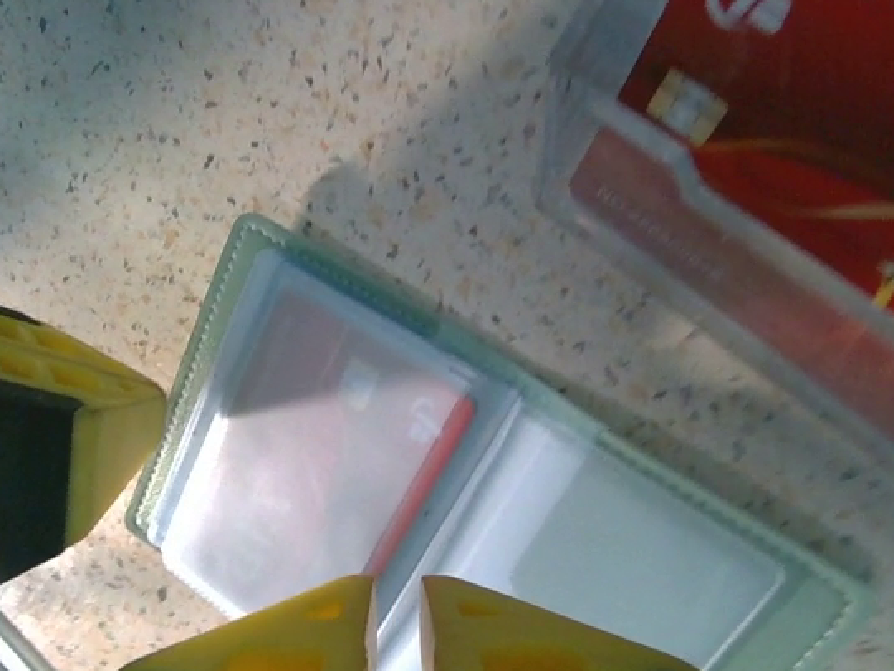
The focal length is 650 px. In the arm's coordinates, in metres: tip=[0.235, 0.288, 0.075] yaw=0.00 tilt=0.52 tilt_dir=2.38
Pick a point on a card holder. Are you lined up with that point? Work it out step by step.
Card holder: pixel (295, 476)
Going straight down, the gripper lands at: (495, 497)
Error right in the picture ≈ -0.050 m
Error up in the picture ≈ 0.001 m
Picture right, in the arm's axes = (cos(yaw), sin(yaw)) = (cos(0.00), sin(0.00)) = (1.000, 0.000)
Picture up, in the arm's axes = (-sin(yaw), cos(yaw)) = (0.000, 1.000)
Move = error right × picture right + error up × picture up = -0.050 × (1.000, 0.000) + 0.001 × (0.000, 1.000) = (-0.050, 0.001) m
New position = tip + move = (0.235, 0.288) + (-0.050, 0.001) = (0.185, 0.289) m
Length of the move = √((-0.050)² + 0.001²) = 0.050 m
Lined up (within 0.02 m)? 0.050 ≥ 0.02, so no
